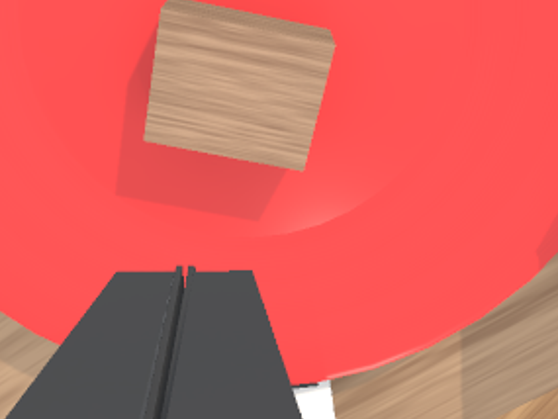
From the look of it, the block at (237, 83) is 18 centimetres from the camera.
Looking through the camera, the spot at (186, 188) is about 21 centimetres away.
From the lens, the spot at (212, 87) is about 18 centimetres away.
